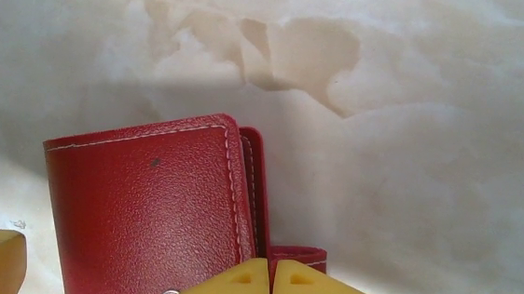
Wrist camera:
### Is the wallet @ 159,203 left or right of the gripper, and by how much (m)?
0.033 m left.

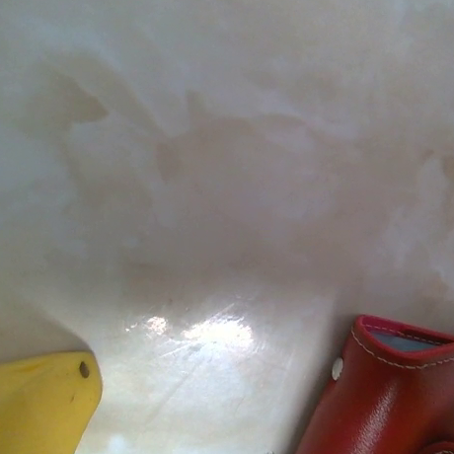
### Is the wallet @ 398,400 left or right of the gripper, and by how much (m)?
0.029 m right.

